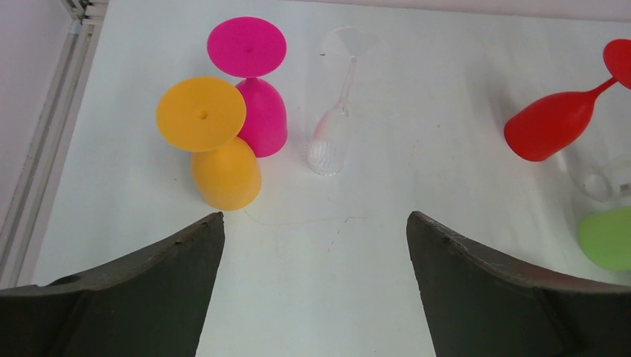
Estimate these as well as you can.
Input: Camera distance of the point at (560, 72) in m?
Output: 0.562
Input: Farther one, the point at (416, 199) or the point at (462, 241)?
Output: point at (416, 199)
Input: Please tell me the depth of the point at (606, 149) as seen from the camera. (Unit: m)
Output: 0.510
Input: Out of the point at (586, 286) and the point at (462, 158), which is closer in?
Output: point at (586, 286)
